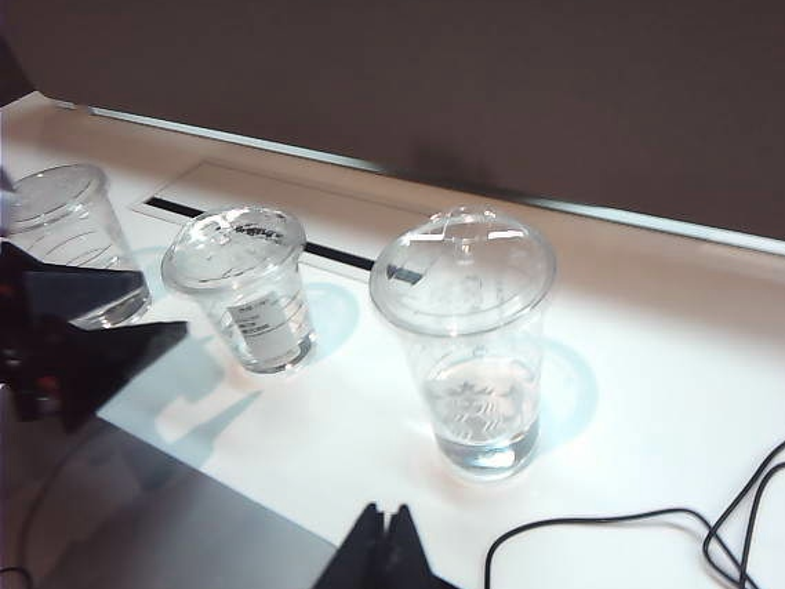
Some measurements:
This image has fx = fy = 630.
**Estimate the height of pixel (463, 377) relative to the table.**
It's 10.5 cm up.

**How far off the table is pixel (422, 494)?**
Its height is 0.0 cm.

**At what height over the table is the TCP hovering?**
The drop is 25.4 cm.

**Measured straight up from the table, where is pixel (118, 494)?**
Its height is 2.1 cm.

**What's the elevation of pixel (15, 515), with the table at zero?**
Its height is 2.0 cm.

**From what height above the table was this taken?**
It's 34.3 cm up.

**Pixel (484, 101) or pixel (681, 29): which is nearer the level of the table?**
Pixel (484, 101) is lower.

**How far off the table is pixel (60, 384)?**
It's 11.5 cm up.

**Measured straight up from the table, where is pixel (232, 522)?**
It's 2.1 cm up.

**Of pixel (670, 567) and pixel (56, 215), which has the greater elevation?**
Pixel (56, 215) is higher.

